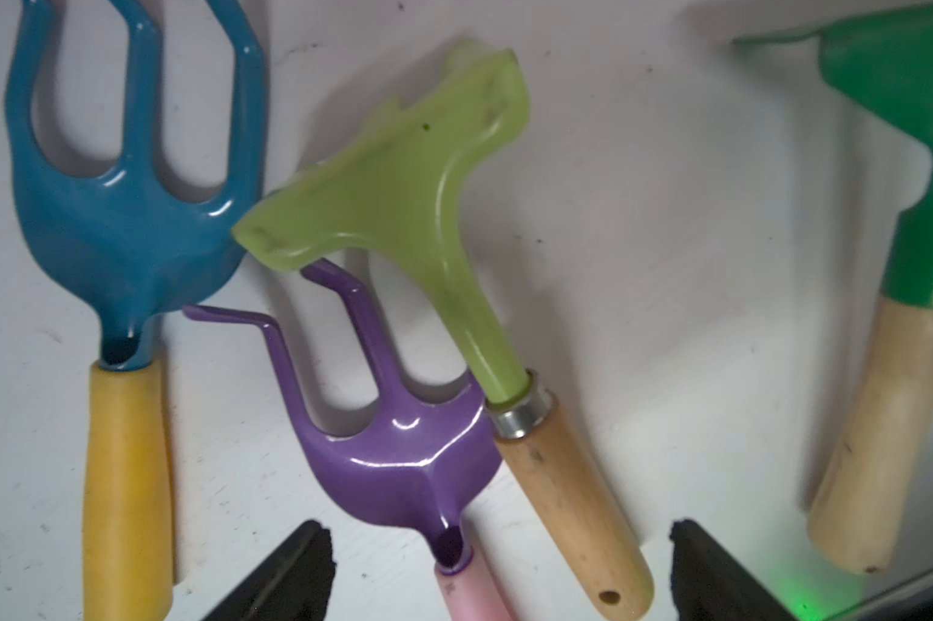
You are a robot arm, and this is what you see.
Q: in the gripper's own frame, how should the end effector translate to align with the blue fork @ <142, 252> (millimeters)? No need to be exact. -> 109 to the left, then 46 up
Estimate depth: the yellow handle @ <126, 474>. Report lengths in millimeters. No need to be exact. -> 133
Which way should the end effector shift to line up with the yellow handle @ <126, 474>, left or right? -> left
